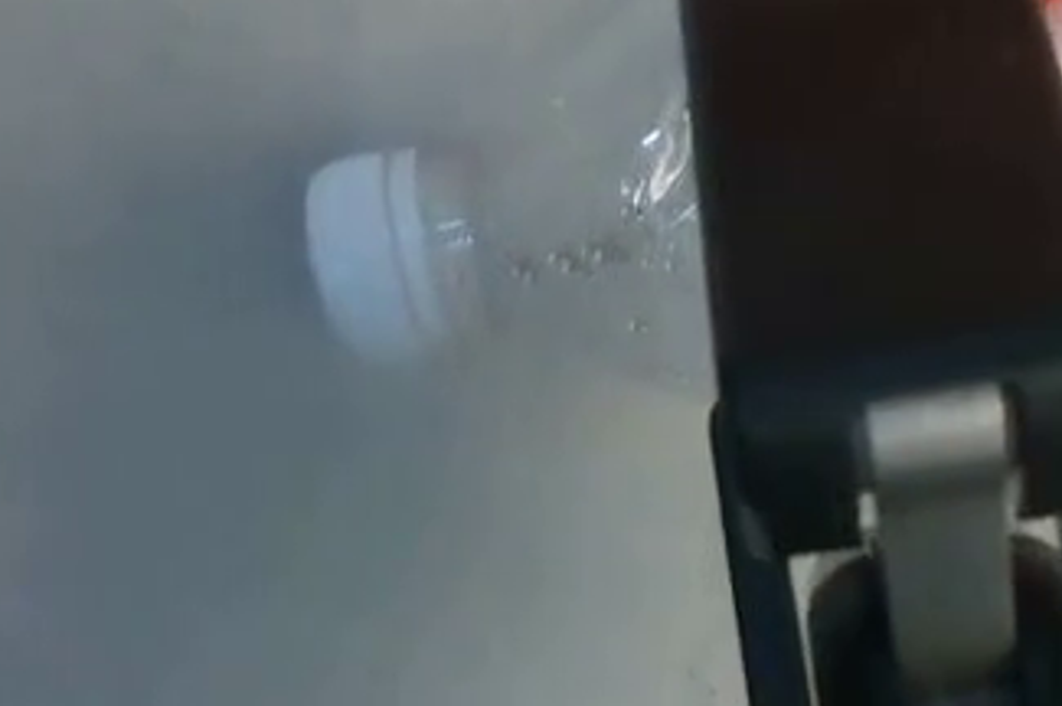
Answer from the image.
the white cap width (real): 2 centimetres
the white cap real-world length: 3 centimetres
